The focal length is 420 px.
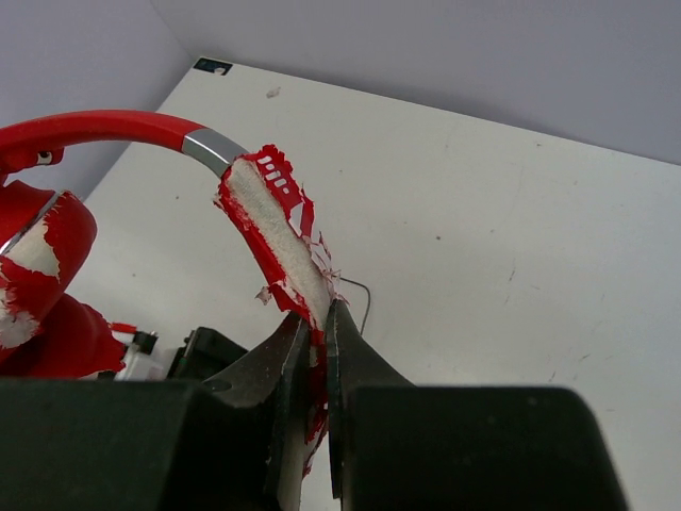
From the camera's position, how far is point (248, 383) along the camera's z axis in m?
0.074

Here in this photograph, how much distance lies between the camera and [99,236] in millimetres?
812

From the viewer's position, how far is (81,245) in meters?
0.145

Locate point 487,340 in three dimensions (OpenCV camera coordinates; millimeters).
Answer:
(184, 98, 519)

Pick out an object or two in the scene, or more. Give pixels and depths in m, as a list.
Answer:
- ear cups (42,289): 0.133 m

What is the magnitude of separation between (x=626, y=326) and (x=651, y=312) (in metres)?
0.033

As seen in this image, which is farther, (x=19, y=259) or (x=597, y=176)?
(x=597, y=176)

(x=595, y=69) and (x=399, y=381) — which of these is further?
(x=595, y=69)

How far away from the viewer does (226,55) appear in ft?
2.983

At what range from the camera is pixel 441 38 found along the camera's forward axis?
0.574 m

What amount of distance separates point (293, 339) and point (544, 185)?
57.6 cm

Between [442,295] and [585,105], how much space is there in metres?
0.312

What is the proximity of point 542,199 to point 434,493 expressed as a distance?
2.019 feet

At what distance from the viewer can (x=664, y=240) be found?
50.4 centimetres

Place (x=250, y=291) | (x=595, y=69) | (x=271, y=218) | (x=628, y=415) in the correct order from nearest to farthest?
1. (x=271, y=218)
2. (x=628, y=415)
3. (x=595, y=69)
4. (x=250, y=291)

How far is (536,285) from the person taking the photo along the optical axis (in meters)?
0.528

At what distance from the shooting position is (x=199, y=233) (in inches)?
28.95

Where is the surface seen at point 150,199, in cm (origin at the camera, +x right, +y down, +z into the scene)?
(-37.2, -12.2, 81.1)
